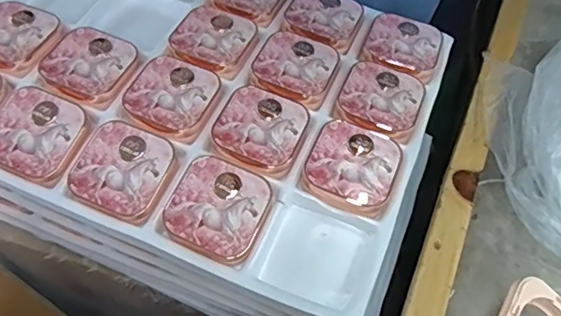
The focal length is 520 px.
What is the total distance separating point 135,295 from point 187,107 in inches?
11.29

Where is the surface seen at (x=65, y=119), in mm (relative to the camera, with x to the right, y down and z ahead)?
(-188, -34, 456)

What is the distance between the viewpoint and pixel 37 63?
49.4 cm

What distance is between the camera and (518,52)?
0.608m

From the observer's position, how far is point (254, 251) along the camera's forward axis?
0.418m

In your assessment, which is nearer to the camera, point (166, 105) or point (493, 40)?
point (166, 105)

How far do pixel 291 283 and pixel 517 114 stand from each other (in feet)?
0.897

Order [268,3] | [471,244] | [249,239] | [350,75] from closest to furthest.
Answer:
[249,239]
[471,244]
[350,75]
[268,3]

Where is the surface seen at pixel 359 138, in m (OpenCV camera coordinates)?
(0.071, -0.017, 0.464)

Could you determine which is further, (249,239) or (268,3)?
(268,3)

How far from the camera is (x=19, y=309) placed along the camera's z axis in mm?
720

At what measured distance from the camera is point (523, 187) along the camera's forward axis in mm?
483

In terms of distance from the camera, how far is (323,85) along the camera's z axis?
495mm

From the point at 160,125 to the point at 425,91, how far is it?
0.255 metres

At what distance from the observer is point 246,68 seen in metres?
0.514

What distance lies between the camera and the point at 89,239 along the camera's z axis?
1.818 feet

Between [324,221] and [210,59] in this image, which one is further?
[210,59]

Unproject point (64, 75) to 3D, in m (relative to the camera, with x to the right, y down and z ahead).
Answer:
(-0.199, -0.076, 0.479)

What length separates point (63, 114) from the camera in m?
0.457

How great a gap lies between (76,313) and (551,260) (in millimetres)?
597

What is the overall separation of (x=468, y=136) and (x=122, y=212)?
32.3 cm

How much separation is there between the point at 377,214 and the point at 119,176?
219 millimetres

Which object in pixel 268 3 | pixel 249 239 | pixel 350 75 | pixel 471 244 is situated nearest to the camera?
pixel 249 239
